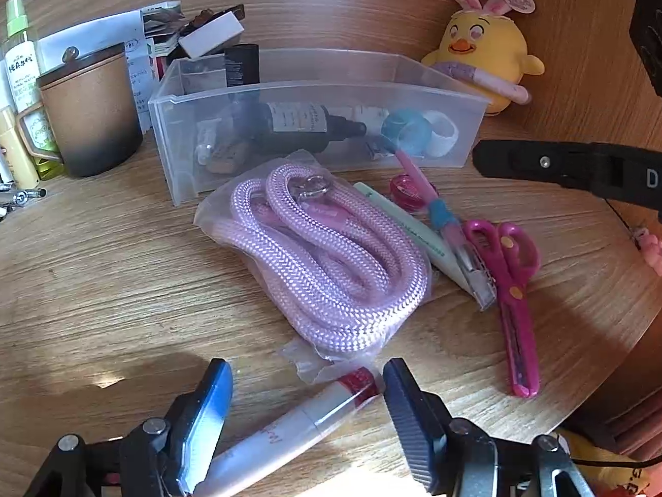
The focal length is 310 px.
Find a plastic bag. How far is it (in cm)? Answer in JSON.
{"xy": [335, 263], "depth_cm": 14.3}
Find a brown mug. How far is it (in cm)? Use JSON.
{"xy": [87, 96], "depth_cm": 17.1}
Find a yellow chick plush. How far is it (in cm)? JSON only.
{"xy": [504, 53], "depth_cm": 27.0}
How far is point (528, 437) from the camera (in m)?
0.106
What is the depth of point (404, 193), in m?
0.195
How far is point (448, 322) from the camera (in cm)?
14.6
